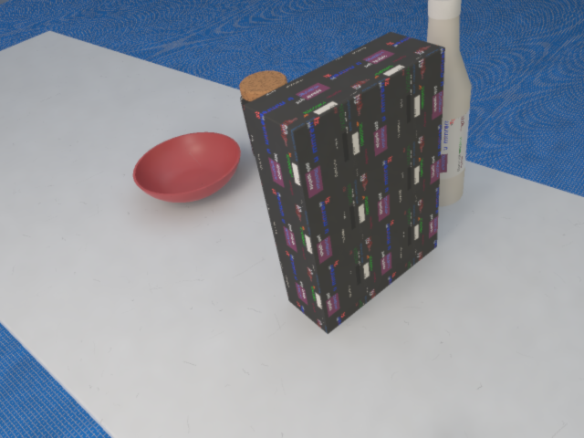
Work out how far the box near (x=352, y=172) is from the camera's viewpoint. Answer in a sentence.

It's 0.415 m away.

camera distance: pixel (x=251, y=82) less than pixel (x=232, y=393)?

no

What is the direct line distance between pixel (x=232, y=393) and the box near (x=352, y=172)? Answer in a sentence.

They're about 0.221 m apart.

